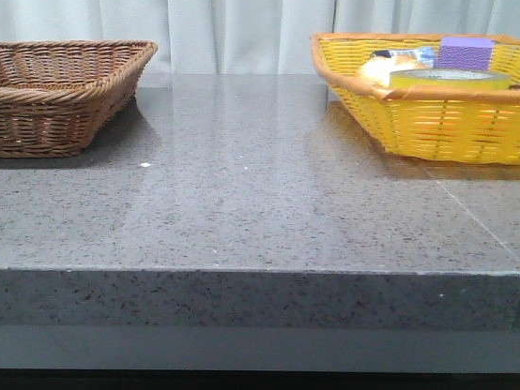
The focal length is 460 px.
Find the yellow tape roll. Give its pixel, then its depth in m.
(424, 76), 0.510 m
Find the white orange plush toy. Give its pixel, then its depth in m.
(376, 69), 0.583 m
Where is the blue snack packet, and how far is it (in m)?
(424, 56), 0.633 m
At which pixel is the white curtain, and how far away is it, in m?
(195, 26), 0.799 m
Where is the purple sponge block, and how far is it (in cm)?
(451, 52), 59.2 cm
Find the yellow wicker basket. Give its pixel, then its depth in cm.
(455, 122), 34.4 cm
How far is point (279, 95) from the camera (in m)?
0.86
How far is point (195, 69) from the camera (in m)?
0.83
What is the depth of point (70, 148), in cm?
40.4
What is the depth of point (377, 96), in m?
0.33
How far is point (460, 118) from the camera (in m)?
0.34
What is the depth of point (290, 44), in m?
0.81
